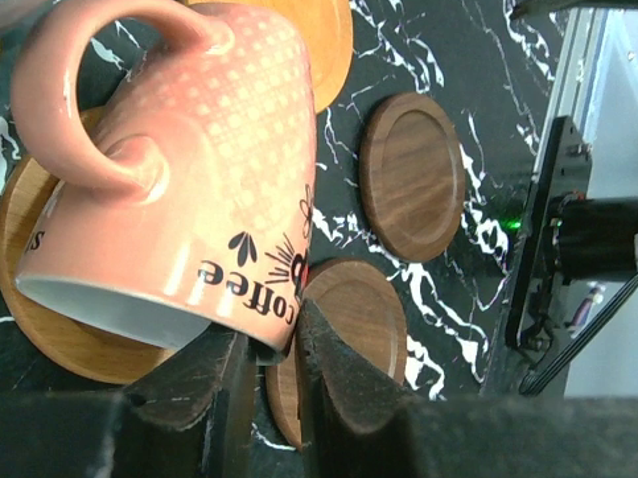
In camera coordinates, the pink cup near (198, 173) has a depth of 4.4 inches.
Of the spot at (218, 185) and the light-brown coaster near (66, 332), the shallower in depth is the spot at (218, 185).
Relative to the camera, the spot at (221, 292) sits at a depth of 4.3 inches.
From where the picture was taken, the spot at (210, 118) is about 4.6 inches away.
